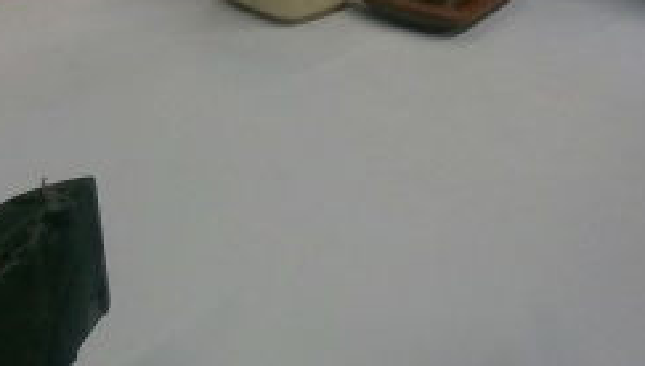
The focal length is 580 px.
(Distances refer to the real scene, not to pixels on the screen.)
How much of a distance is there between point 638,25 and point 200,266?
0.362 m

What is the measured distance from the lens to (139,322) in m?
0.179

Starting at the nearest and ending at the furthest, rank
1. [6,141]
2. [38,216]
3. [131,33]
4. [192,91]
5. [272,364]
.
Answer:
[38,216] < [272,364] < [6,141] < [192,91] < [131,33]

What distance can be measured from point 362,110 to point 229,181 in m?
0.086

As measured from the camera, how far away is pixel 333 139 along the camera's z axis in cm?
26.7

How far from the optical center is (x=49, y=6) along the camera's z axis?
382 millimetres

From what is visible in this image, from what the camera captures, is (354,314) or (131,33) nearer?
(354,314)

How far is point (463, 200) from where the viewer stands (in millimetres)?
234

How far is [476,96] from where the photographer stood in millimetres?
306

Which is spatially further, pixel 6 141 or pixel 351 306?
pixel 6 141

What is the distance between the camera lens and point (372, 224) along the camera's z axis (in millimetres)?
220

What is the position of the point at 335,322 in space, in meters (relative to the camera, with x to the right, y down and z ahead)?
(0.004, 0.044, 0.182)

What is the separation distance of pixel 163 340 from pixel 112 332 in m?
0.016

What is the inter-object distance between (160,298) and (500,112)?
19.3 centimetres

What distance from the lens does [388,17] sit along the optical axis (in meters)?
0.393

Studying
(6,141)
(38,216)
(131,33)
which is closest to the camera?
(38,216)

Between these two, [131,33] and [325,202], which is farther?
[131,33]

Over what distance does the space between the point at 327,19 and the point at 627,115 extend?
0.193 meters

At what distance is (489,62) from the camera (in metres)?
0.340

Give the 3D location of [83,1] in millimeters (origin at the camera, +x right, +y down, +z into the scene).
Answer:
(-162, -124, 393)

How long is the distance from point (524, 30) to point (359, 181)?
0.695ft

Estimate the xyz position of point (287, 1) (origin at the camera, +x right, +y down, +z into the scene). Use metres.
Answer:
(-0.021, -0.113, 0.359)

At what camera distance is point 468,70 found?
1.085 ft
